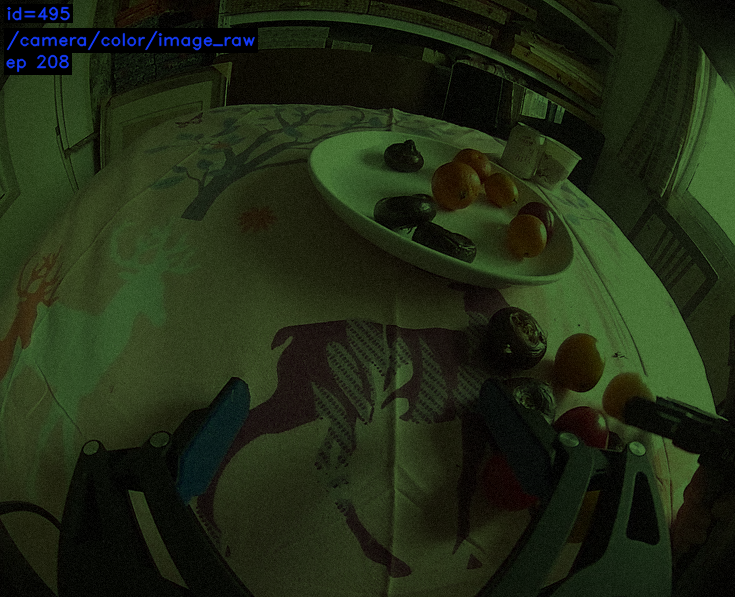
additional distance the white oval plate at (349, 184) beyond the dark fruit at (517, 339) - 10cm
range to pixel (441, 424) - 13cm
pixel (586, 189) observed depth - 110cm
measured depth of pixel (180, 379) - 12cm
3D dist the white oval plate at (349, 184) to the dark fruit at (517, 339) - 19cm
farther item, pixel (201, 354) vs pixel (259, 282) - pixel (259, 282)
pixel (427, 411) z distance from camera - 13cm
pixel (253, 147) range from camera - 29cm
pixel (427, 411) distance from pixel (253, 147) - 34cm
